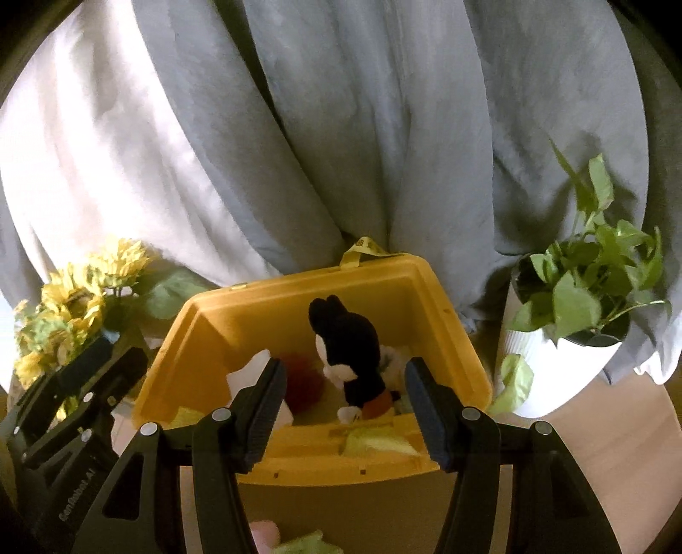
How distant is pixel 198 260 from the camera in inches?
11.70

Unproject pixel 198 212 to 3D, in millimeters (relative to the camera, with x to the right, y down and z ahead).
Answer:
(-190, -104, 292)

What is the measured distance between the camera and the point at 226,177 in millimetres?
231

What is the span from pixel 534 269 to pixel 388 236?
0.17 m

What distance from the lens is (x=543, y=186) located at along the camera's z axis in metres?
0.22

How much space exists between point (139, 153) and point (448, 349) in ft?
1.27

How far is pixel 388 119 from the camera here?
24.1 centimetres

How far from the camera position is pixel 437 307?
0.708ft

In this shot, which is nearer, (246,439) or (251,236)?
(246,439)

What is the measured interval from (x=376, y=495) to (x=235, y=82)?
16.04 inches

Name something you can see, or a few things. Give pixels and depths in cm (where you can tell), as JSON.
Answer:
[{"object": "black mouse plush", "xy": [354, 358], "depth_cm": 21.2}, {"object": "orange bin", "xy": [452, 341], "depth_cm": 18.4}, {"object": "red plush", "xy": [303, 384], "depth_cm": 30.0}, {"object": "green scrap", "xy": [303, 546]}, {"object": "white pot", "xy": [566, 345], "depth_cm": 14.3}]

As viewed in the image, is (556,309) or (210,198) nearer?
(556,309)

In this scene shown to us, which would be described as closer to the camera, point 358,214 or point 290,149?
point 290,149

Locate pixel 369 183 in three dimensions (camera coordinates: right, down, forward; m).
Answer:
(0.025, -0.111, 0.249)

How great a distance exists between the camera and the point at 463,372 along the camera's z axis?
16.2 cm

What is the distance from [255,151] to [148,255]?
0.20 metres

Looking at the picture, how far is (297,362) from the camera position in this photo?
311 millimetres

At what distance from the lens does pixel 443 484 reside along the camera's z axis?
20.3 centimetres
